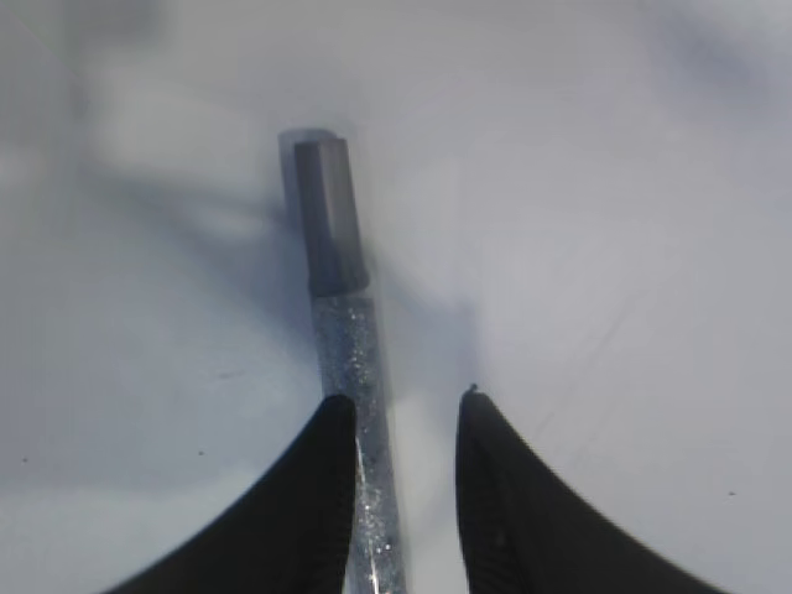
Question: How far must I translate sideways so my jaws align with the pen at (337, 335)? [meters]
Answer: That's 0.016 meters to the left.

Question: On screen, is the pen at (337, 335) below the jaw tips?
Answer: No.

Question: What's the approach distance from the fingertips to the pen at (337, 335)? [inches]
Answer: Around 0.9 inches forward.

